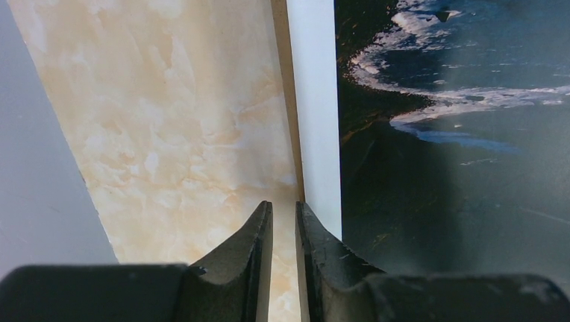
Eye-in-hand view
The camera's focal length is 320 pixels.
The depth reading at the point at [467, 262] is 14 centimeters.
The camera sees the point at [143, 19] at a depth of 14 centimeters.
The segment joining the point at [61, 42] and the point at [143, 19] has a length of 5 centimeters.
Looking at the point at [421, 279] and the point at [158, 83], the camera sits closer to the point at [421, 279].
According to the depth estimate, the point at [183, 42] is 14 centimeters from the camera.
